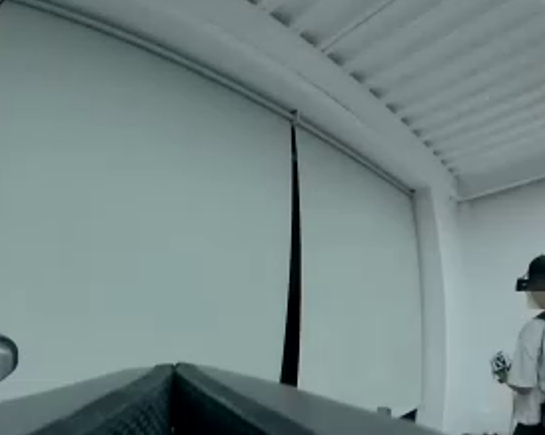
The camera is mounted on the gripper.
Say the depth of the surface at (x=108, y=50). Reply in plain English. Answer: 1.17 meters, roughly.
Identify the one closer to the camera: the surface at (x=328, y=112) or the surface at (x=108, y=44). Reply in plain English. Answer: The surface at (x=108, y=44) is in front.
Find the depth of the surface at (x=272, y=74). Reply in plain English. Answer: The surface at (x=272, y=74) sits about 1.68 meters away.
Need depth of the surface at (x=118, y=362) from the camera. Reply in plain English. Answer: It's 0.94 meters away.
